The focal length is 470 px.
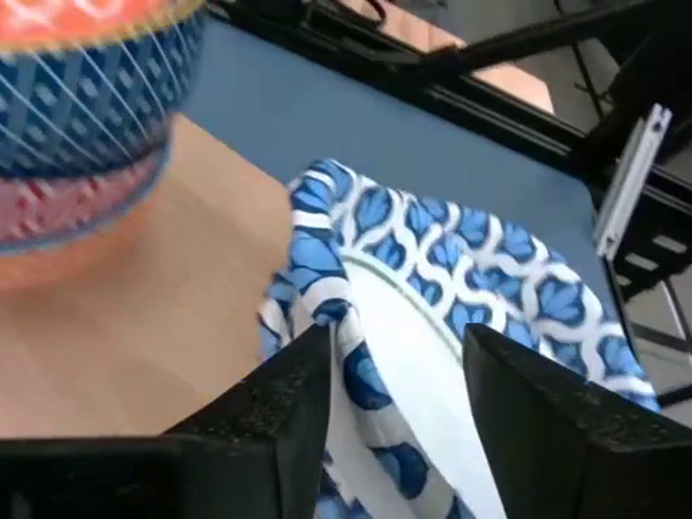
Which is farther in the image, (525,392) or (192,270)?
(192,270)

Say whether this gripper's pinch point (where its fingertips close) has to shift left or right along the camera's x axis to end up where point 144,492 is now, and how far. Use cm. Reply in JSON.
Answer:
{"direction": "left", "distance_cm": 2.8}

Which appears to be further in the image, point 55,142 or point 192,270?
point 192,270

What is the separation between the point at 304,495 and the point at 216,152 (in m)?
0.231

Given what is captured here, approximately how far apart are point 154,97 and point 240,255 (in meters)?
0.121

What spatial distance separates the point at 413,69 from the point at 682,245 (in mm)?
406

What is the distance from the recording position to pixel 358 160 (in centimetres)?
38.3

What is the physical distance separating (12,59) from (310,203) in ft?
0.270

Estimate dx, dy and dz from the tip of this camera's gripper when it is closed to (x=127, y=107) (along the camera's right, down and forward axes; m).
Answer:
(-0.070, -0.061, 0.016)

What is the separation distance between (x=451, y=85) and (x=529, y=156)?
110mm

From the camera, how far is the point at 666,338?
77.12 inches

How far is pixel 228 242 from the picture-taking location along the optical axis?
9.70 inches

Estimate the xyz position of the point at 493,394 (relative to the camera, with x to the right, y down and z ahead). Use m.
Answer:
(0.028, 0.025, 0.086)

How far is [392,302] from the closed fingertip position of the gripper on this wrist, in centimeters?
7.1

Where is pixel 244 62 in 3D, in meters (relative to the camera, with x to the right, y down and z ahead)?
(-0.085, -0.165, 0.393)

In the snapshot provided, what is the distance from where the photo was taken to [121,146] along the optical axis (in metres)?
0.134

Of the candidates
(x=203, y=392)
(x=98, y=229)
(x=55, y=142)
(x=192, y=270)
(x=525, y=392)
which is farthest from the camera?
(x=192, y=270)

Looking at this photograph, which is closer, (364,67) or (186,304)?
(186,304)

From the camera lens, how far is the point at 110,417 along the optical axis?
17.9 cm

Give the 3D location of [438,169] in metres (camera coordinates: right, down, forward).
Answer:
(0.084, -0.081, 0.419)

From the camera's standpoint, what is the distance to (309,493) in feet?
0.263

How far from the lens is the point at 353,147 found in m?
0.390

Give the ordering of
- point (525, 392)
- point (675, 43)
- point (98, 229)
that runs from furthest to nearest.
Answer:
1. point (675, 43)
2. point (98, 229)
3. point (525, 392)

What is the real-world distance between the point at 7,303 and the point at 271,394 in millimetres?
170

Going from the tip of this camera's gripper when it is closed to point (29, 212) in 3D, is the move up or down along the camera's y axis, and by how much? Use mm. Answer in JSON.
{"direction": "up", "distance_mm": 33}

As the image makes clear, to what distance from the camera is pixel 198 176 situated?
0.258 metres

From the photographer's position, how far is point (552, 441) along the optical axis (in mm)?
66
